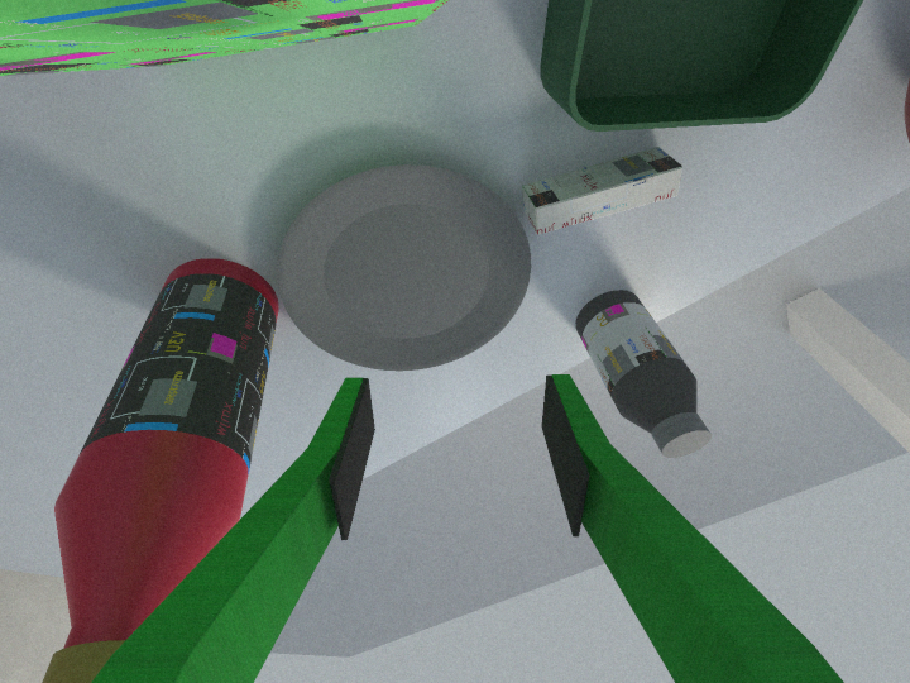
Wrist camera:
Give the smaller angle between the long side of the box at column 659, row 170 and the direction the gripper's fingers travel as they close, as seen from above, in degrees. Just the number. 12
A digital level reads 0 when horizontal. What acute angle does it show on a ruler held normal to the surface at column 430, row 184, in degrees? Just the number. 69
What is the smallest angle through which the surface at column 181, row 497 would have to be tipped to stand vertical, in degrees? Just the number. 26
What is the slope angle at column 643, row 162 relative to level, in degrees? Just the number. 90
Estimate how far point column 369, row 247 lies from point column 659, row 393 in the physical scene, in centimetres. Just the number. 19.7
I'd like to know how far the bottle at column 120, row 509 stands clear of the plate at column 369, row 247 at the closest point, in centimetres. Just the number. 0.6
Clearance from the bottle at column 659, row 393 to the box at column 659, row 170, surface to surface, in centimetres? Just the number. 8.6
